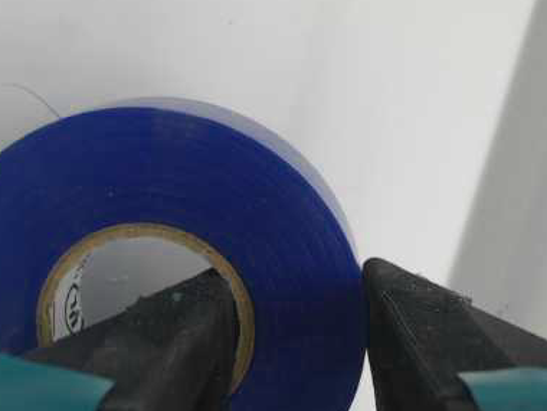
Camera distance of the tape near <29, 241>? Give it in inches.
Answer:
about 5 inches
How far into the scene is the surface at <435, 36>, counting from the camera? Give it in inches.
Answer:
about 7 inches
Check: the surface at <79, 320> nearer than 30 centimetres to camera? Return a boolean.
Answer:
true
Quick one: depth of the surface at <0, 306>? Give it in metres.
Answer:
about 0.13 metres
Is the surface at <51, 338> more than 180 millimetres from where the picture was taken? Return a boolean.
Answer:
false
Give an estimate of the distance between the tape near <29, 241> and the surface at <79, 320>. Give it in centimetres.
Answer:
about 2 centimetres
